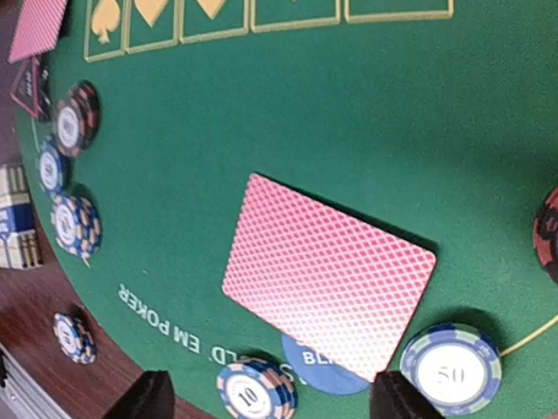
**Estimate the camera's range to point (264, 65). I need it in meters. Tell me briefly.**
In camera coordinates, point (264, 65) has a depth of 0.173 m.

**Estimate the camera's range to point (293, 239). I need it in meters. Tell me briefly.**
In camera coordinates, point (293, 239) has a depth of 0.178 m.

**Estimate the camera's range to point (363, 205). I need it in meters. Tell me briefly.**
In camera coordinates, point (363, 205) has a depth of 0.161 m.

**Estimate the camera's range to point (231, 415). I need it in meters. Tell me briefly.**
In camera coordinates, point (231, 415) has a depth of 0.222 m.

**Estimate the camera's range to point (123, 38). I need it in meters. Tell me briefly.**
In camera coordinates, point (123, 38) has a depth of 0.218 m.

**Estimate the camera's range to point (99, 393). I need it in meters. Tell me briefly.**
In camera coordinates, point (99, 393) has a depth of 0.310 m.

